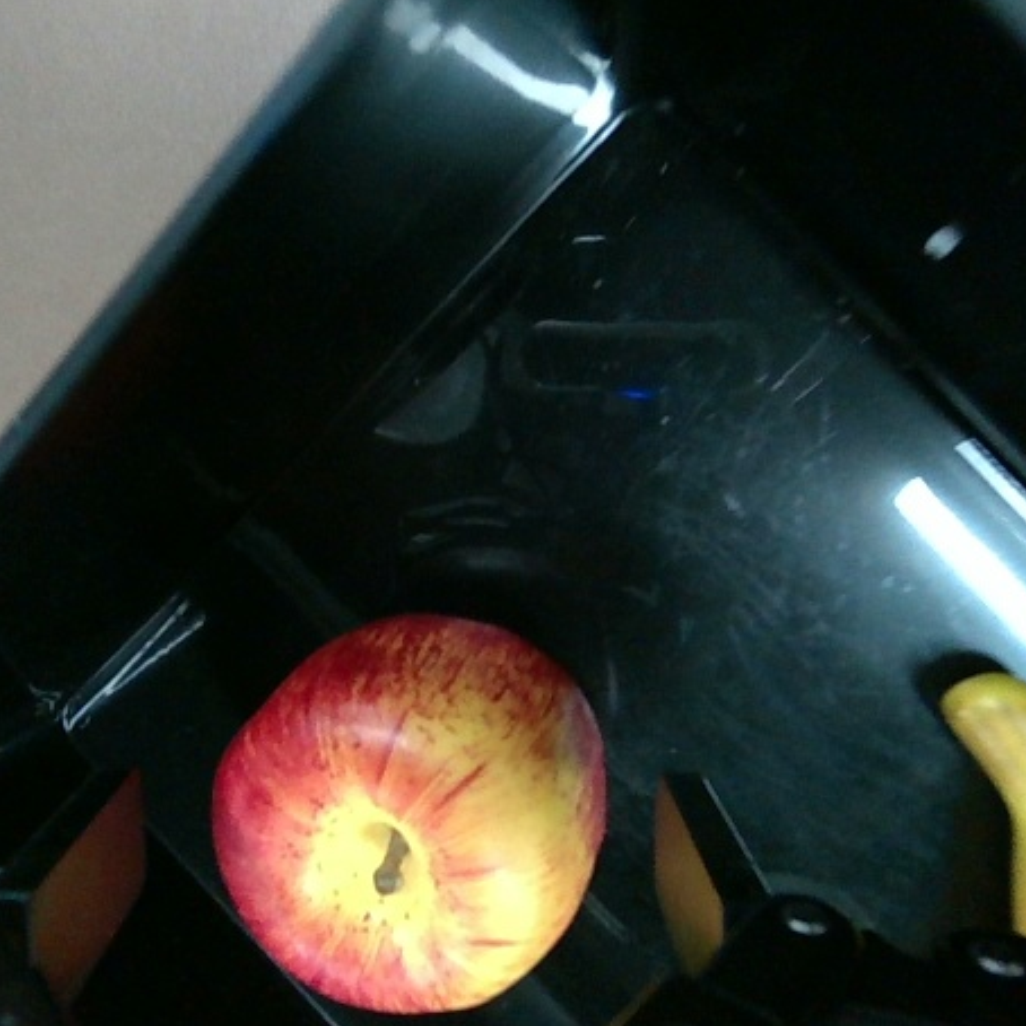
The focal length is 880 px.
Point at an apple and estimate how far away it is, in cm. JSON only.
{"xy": [410, 812], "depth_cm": 14.3}
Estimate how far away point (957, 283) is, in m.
0.139
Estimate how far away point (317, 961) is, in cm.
15.3
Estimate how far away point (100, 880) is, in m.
0.134
